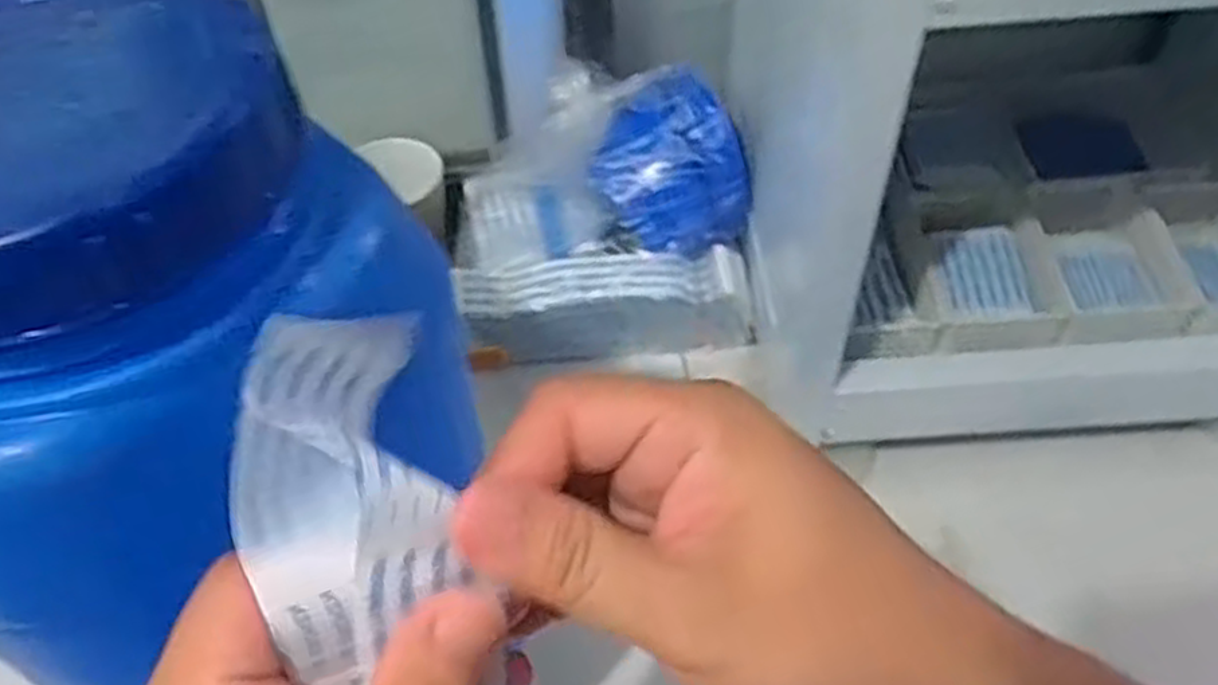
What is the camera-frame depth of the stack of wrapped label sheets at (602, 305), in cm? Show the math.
Edge pixels: (463, 319), (750, 293)
True size across the view ≈ 20.5 cm
Size in the image = sqrt((750 - 463)^2 + (319 - 293)^2) = 288 px
Focal length ≈ 970 px
Distance from the camera = focal length * true size / size in the image = 970 * 20.5 / 288 = 69.0 cm
